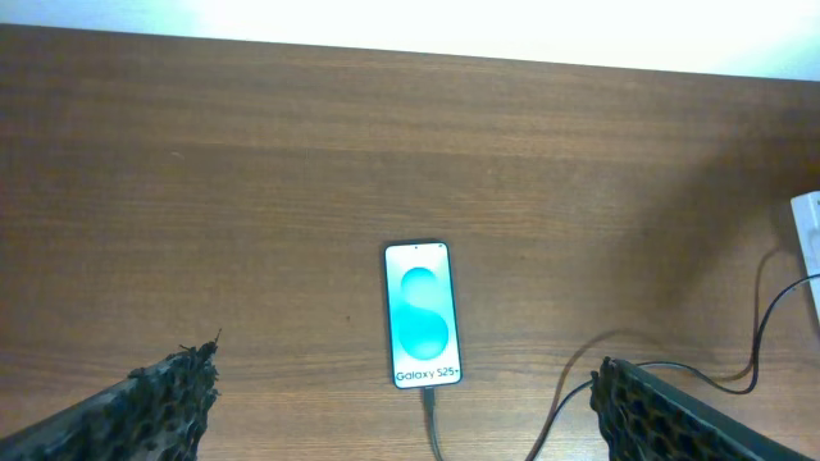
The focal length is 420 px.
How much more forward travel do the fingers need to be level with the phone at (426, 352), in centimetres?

28.3 cm along the approach axis.

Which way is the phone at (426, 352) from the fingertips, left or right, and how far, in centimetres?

About 1.6 cm right.

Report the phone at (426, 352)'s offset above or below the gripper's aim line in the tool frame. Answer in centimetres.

You'd move 25.1 cm down.

